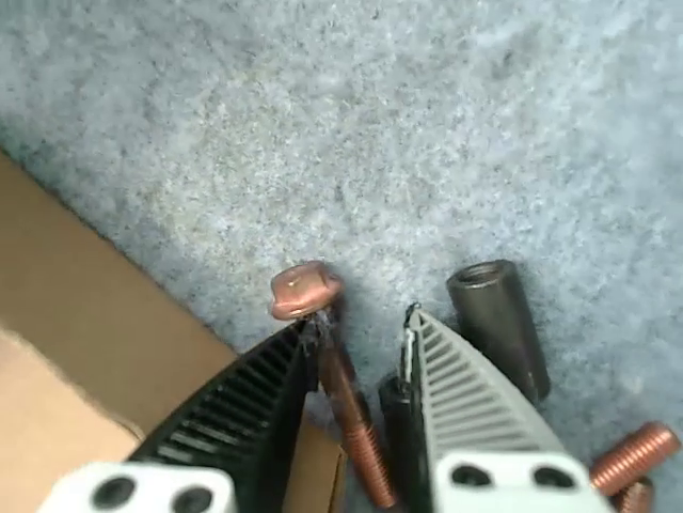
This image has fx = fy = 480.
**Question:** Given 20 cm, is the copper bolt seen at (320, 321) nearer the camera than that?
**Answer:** yes

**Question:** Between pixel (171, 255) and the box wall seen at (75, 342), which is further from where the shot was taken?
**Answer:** pixel (171, 255)

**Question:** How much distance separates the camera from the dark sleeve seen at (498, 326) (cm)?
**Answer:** 11.7 cm

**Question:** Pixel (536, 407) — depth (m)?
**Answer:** 0.136 m

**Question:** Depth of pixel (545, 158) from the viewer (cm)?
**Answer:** 12.2 cm

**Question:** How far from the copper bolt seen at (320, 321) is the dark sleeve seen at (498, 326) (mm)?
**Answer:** 45 mm

